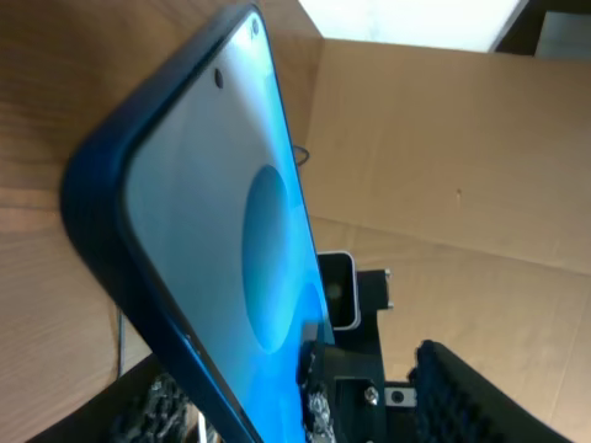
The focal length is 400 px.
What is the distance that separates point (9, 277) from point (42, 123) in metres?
0.110

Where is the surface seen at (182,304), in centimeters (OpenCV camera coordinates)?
(-1.5, 1.1, 5.3)

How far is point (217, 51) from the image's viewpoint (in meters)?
0.068

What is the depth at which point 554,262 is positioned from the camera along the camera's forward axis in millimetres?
797

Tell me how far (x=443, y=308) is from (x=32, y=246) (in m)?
0.806

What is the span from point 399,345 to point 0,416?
2.579 ft

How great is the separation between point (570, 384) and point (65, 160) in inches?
38.96

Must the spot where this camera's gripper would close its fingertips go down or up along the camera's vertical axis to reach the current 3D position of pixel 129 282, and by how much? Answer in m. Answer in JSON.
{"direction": "up", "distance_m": 0.027}

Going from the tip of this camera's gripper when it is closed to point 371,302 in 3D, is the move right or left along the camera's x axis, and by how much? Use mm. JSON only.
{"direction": "right", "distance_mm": 39}

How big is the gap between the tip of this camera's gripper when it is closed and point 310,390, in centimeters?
2.6

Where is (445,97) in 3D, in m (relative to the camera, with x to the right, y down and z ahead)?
(0.317, -0.261, 0.833)

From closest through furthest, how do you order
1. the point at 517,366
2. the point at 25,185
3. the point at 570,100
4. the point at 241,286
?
the point at 241,286
the point at 25,185
the point at 570,100
the point at 517,366

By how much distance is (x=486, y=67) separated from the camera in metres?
0.802

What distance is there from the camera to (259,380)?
0.081 meters

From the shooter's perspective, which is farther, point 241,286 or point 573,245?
point 573,245

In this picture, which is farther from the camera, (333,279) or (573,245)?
(573,245)

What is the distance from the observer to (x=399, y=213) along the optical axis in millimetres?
891

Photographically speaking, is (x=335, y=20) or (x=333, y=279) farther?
(x=335, y=20)

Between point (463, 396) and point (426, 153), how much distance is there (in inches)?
33.42

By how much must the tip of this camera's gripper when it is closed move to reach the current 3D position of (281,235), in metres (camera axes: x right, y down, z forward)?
(-0.006, -0.030, 0.010)

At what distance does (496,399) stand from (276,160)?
6.9cm

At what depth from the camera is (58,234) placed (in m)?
0.315

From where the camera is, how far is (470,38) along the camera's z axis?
2.513 feet

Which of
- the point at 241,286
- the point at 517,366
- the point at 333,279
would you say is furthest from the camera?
the point at 517,366

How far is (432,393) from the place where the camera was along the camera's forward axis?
8.3 cm

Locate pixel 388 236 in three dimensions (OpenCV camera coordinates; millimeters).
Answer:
(212, 35, 906)

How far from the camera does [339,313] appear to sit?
20.9cm
